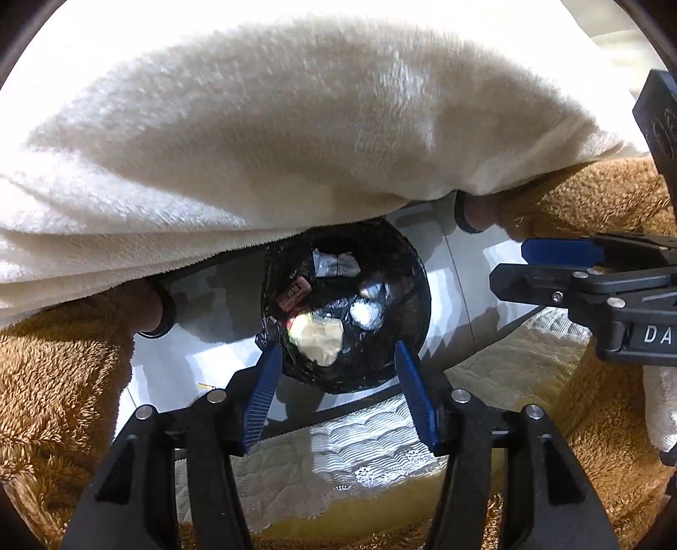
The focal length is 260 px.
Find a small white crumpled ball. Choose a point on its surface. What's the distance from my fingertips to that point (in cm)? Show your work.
Where the fingertips would meet: pixel (340, 351), depth ≈ 13.1 cm
Small white crumpled ball: pixel (366, 315), depth ≈ 46.7 cm
Ahead = object depth - fingertip depth = 46.7 - 13.1 = 33.6 cm
Right of the fingertips ≈ 4.6 cm
Down from the fingertips ≈ 2.4 cm
Straight-line distance = √(ahead² + right² + down²) = √(33.6² + 4.6² + 2.4²) = 34.0 cm
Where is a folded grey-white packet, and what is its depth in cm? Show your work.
Pixel: (337, 265)
Edges: (313, 263), (357, 263)
Size in pixels = 357 - 313 = 44 px
True size ≈ 7.7 cm
Depth = focal length × true size / size in pixels = 260 × 7.7 / 44 = 45.5 cm
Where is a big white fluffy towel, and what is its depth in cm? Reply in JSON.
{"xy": [296, 140], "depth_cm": 7.4}
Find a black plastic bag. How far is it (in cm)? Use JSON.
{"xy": [345, 309], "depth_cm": 46.6}
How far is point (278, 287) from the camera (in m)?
0.43
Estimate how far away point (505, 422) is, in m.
0.06
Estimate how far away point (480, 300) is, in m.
0.56
